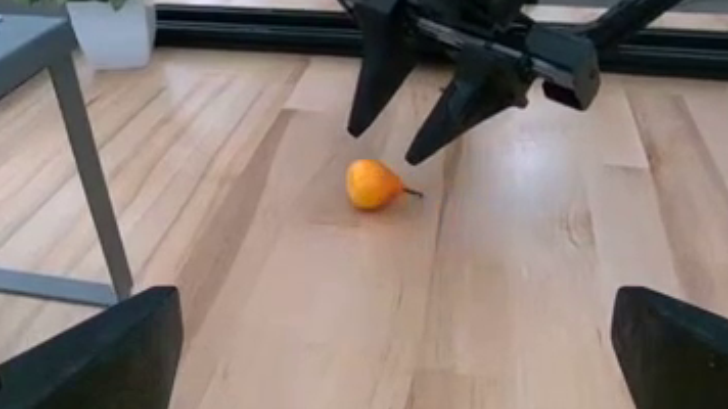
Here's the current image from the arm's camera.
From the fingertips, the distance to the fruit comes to 12.0 in.
